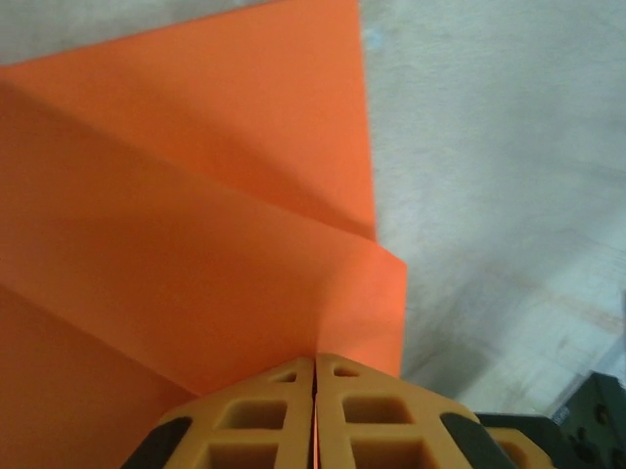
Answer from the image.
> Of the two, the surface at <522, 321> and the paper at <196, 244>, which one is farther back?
the surface at <522, 321>
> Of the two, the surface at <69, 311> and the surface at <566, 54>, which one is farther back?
the surface at <566, 54>
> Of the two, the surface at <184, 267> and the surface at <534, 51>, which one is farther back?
the surface at <534, 51>
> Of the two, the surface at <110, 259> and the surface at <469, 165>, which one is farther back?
the surface at <469, 165>
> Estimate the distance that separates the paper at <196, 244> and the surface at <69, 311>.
2.2 cm
